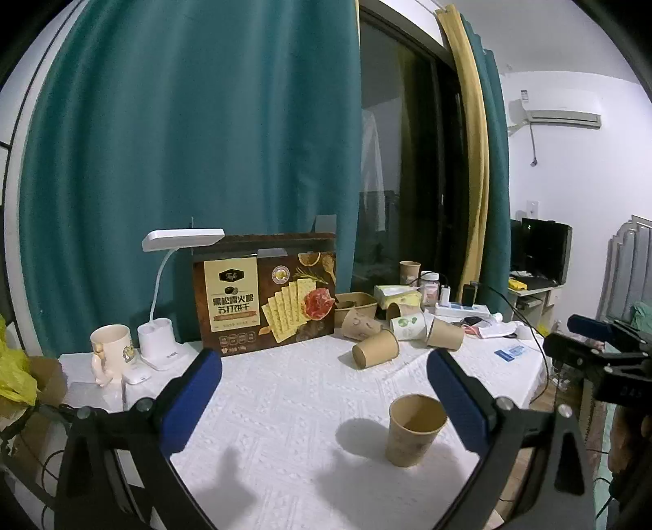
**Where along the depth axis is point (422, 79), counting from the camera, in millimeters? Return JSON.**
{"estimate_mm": 1091}

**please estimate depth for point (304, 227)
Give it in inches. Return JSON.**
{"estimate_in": 26.4}

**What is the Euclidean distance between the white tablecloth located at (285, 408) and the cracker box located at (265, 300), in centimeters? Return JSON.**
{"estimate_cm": 23.6}

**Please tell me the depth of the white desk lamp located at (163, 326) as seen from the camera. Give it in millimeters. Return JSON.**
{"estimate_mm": 454}

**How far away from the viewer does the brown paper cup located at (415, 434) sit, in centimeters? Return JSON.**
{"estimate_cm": 21.8}

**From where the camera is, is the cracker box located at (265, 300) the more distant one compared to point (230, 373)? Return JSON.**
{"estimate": true}

